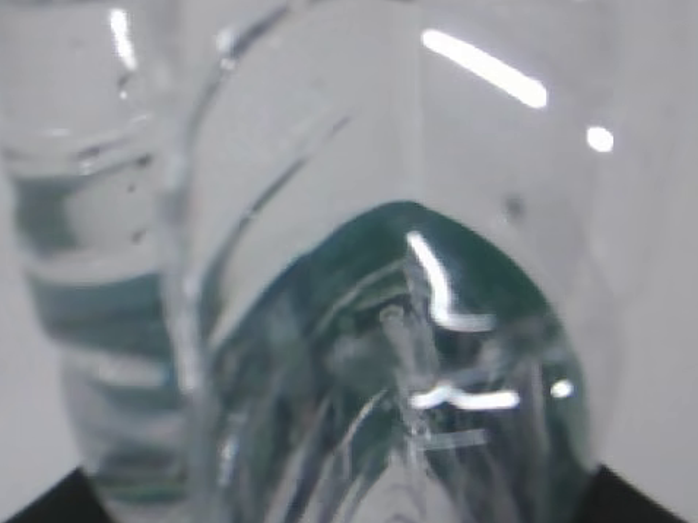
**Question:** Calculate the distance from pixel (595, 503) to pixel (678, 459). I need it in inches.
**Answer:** 10.7

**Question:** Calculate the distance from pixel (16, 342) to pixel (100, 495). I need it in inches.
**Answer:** 8.8

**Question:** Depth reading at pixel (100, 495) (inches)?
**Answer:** 3.2

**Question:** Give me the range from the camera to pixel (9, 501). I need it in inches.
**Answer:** 11.3

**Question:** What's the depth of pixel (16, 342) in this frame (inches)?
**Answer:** 11.0

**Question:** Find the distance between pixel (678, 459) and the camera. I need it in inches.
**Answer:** 12.5

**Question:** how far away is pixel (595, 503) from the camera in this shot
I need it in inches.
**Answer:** 3.1

